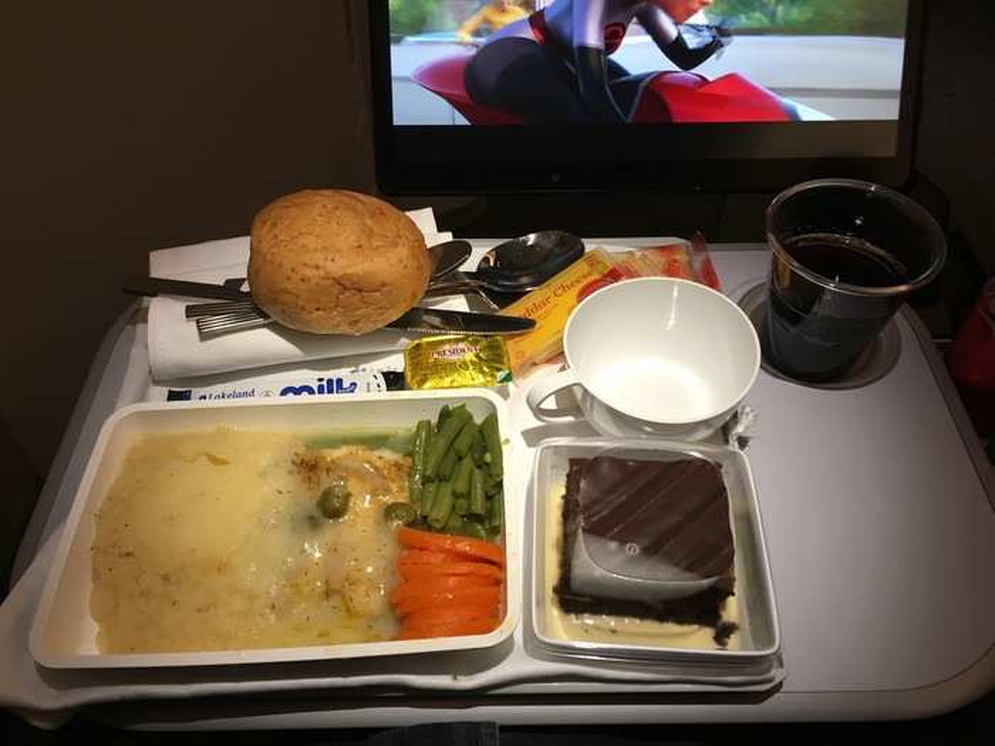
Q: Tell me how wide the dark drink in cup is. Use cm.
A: Roughly 6.3 centimetres
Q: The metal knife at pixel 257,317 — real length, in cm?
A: Roughly 17.7 centimetres
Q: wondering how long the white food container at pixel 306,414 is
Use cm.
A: Roughly 18.4 centimetres
